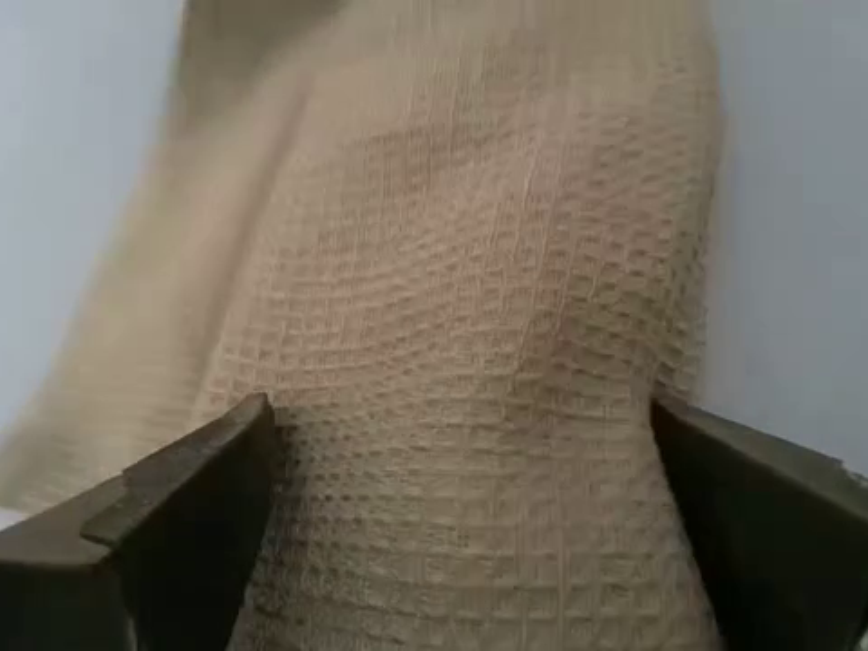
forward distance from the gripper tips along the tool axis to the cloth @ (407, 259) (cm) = 2
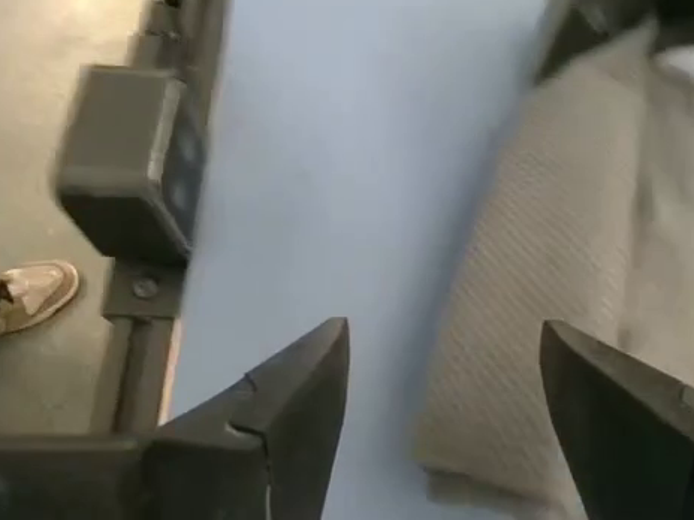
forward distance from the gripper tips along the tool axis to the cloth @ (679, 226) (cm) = 12
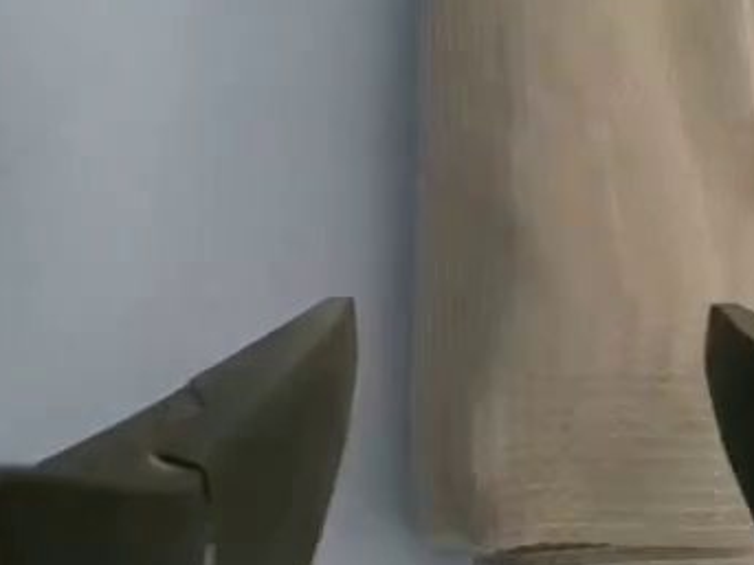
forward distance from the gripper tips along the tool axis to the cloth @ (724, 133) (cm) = 15
